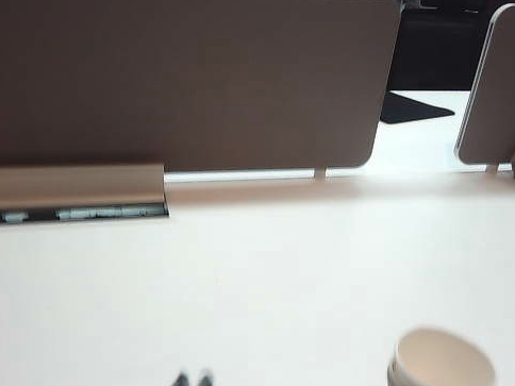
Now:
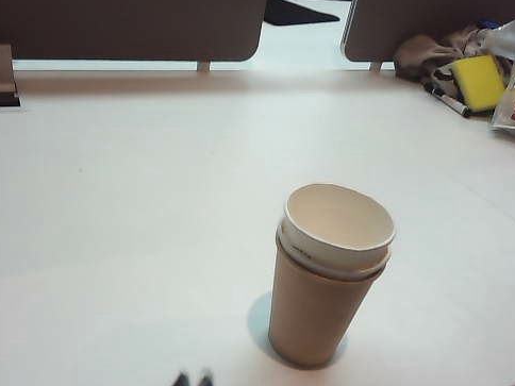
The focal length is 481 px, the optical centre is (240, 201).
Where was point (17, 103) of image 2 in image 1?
[166, 214]
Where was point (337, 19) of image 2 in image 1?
[452, 113]
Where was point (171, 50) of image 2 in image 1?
[293, 161]
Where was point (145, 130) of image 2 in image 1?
[269, 239]
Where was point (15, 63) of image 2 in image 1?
[166, 176]
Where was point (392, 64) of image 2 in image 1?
[509, 165]
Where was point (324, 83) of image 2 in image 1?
[437, 187]
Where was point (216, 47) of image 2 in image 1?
[333, 156]
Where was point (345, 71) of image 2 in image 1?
[460, 173]
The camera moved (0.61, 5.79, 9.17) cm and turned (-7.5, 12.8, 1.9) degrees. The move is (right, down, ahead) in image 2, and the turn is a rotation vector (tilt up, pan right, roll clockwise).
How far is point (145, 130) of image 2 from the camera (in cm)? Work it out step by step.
In image 1: (269, 239)
Lens distortion: small
With the camera's turn undone = (269, 239) rotated by (7.5, -12.8, -1.9) degrees = (161, 177)
Shift in y = 177 − 130 = 47 px
Pixels from centre = 177 − 201 = -24 px
Depth = (focal length × move down − pixels from centre × move ahead) / shift = (481 × 5.79 − (-24) × 9.17) / 47 = (2784.99 − (-220.08)) / 47 = 3005.07 / 47 = 63.9 cm
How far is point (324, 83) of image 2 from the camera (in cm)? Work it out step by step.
In image 1: (437, 187)
Lens distortion: small
With the camera's turn undone = (437, 187) rotated by (7.5, -12.8, -1.9) degrees = (320, 121)
Shift in y = 121 − 83 = 38 px
Pixels from centre = 121 − 201 = -80 px
Depth = (focal length × move down − pixels from centre × move ahead) / shift = (481 × 5.79 − (-80) × 9.17) / 38 = (2784.99 − (-733.6)) / 38 = 3518.59 / 38 = 92.6 cm
